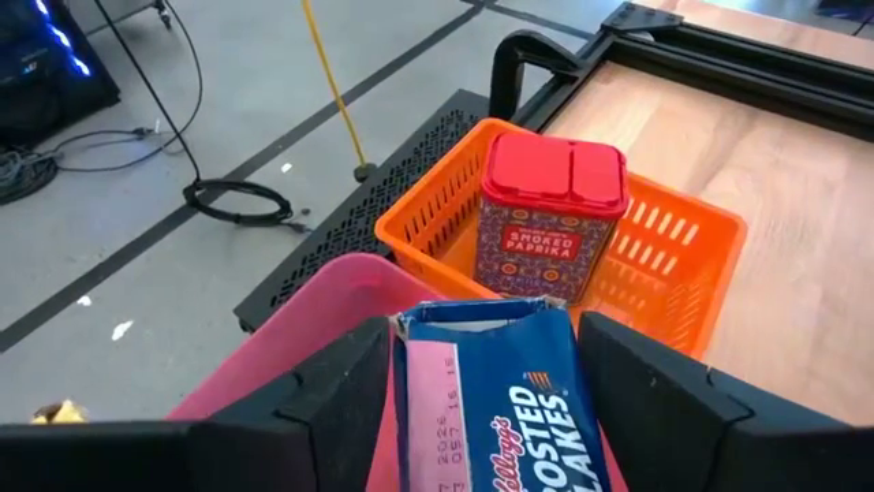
If you had to point to where the orange tray at 669,224 is, would you point left or right of centre? right
Looking at a transparency of this image from the side where it reads correctly, is the orange tray at 669,224 to the left or right? right
